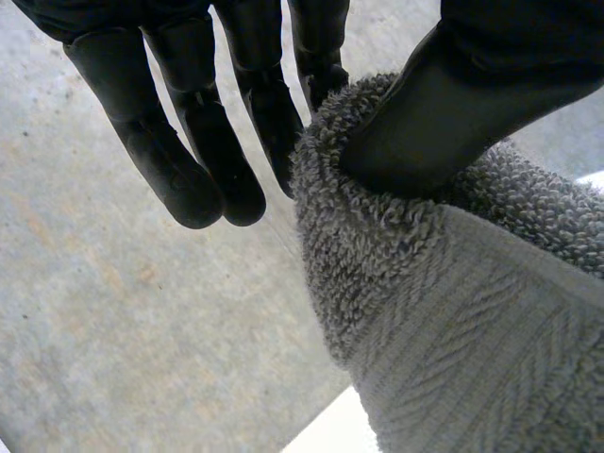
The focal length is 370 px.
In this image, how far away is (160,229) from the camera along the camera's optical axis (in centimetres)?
69.4

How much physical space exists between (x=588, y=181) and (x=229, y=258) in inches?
34.89

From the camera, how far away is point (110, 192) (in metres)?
0.683

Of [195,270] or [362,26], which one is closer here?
[195,270]

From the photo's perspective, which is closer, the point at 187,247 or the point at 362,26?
the point at 187,247

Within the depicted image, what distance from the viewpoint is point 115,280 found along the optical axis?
0.662m

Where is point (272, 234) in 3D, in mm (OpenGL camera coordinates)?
(-61, -10, -743)

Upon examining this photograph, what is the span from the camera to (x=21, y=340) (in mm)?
613

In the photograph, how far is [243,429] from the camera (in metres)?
0.673

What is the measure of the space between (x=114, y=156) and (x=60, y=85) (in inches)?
6.59

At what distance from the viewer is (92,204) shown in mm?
672

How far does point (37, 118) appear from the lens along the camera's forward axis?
0.673 metres

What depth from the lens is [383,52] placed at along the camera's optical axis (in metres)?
0.876

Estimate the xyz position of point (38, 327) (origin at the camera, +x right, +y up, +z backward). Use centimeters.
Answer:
(-44.8, -16.7, -62.1)

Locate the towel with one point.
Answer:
(453, 312)

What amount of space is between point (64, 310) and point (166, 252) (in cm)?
19.4
